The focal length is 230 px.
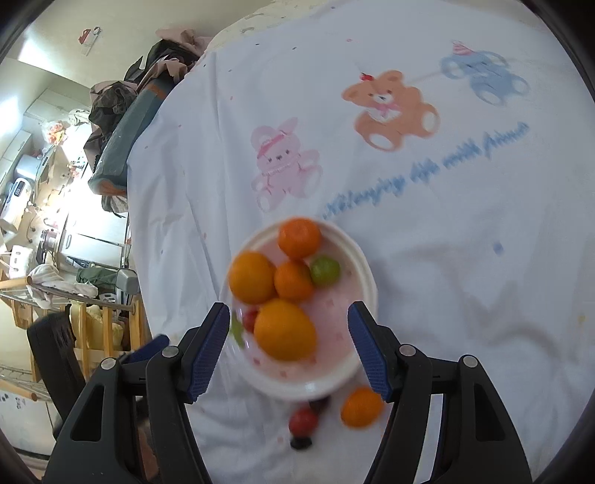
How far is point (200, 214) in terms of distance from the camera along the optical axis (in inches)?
14.57

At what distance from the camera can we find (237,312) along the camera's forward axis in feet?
0.92

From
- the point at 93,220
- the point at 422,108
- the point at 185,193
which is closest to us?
the point at 422,108

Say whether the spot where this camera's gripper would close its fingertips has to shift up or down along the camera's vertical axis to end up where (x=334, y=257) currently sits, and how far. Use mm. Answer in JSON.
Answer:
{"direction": "up", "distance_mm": 27}

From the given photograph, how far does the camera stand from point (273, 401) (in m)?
0.23

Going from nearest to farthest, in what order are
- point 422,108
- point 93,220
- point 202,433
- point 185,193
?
1. point 422,108
2. point 202,433
3. point 185,193
4. point 93,220

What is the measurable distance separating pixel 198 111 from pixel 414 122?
0.48 meters

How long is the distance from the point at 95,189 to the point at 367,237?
56.5 centimetres

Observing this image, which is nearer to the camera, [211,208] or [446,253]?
[446,253]

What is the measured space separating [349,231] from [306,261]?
5.4 cm

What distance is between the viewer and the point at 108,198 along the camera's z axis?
0.67m

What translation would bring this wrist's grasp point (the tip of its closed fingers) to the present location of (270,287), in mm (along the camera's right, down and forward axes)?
(-19, 5, 106)

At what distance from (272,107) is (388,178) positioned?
24.6 cm

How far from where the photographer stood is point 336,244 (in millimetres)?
222

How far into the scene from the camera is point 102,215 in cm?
190.1

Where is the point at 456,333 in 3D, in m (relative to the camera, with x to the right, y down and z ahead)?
(0.142, 0.073, 0.146)

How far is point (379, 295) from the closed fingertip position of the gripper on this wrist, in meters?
0.11

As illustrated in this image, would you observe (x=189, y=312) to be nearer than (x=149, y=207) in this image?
Yes

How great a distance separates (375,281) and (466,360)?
14.1 cm

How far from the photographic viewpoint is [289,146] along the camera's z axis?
30.3 centimetres

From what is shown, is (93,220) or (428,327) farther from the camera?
(93,220)

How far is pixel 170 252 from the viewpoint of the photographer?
388 millimetres

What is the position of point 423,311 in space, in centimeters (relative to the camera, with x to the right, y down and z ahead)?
(11.7, 5.5, 16.7)

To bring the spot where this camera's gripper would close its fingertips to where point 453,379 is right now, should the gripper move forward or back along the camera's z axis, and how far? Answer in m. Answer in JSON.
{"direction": "back", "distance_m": 0.070}

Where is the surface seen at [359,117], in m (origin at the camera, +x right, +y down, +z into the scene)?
(0.088, -0.161, 0.242)

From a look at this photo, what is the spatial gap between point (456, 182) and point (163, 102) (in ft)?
2.47

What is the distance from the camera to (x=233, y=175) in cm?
34.8
